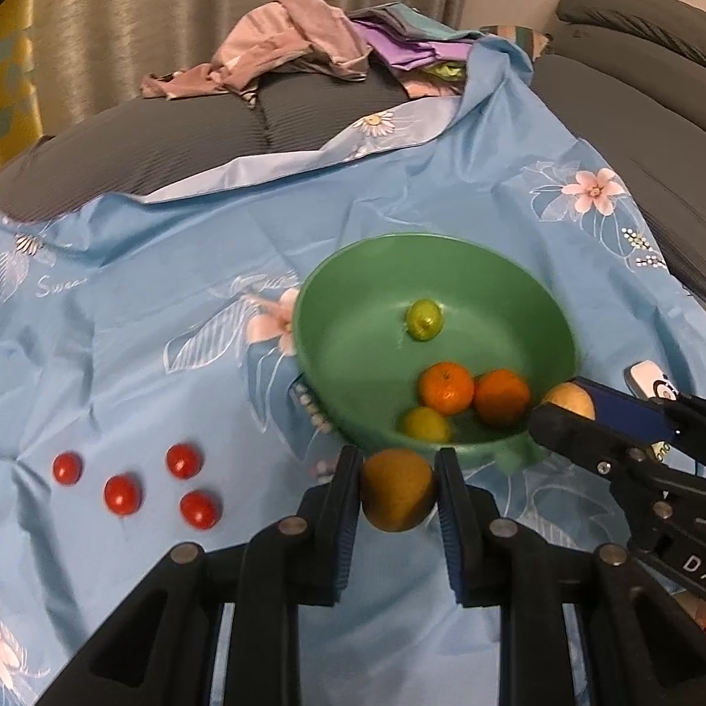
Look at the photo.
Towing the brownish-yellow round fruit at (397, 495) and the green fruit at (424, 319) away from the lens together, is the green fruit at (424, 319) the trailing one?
no
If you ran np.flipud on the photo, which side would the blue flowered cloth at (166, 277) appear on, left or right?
left
